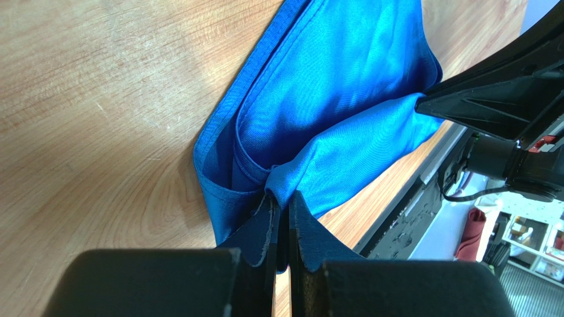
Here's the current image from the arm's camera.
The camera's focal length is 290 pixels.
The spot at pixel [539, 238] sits 2.97 m from the camera.
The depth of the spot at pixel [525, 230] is 3.03 m.
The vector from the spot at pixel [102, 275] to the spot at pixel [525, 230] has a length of 4.02 m.
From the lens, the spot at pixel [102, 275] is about 0.03 m away.
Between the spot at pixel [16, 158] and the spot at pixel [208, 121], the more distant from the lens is the spot at pixel [208, 121].
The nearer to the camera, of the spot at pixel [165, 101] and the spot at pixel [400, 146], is the spot at pixel [165, 101].
